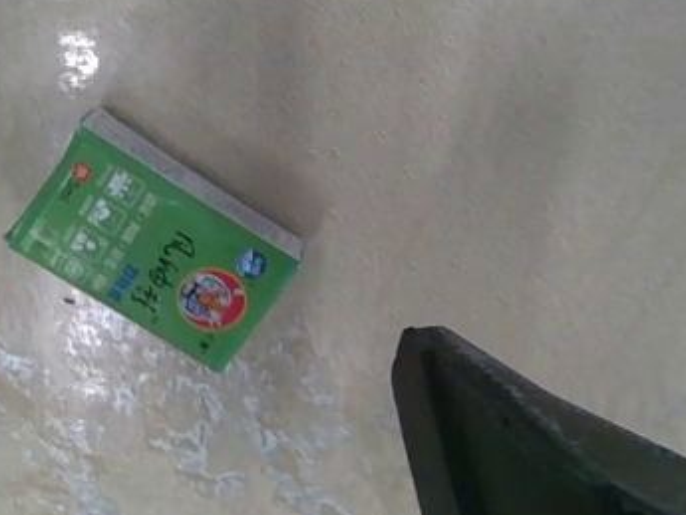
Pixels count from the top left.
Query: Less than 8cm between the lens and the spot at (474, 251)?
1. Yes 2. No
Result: 2
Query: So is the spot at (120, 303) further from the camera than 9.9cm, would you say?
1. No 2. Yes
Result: 2
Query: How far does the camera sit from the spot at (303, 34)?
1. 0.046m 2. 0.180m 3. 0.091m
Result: 2
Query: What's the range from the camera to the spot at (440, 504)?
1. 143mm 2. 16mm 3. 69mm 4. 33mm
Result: 1
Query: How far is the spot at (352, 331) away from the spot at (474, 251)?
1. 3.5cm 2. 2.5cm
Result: 1
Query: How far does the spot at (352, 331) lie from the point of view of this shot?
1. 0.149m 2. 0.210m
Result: 2
